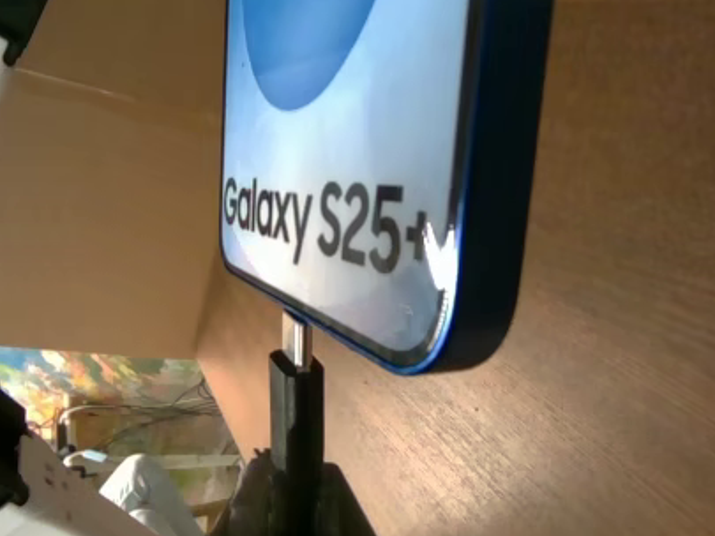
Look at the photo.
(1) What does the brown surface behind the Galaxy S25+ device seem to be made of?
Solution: It seems to be made of wood or a wood-look laminate.
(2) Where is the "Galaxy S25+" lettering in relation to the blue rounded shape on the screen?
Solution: Below the blue shape
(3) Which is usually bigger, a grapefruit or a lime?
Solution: A grapefruit
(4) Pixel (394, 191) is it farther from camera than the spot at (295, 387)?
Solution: No.
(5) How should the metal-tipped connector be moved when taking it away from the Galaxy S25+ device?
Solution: Pull it straight out without twisting or bending it, so that the tip and the port aren't damaged.
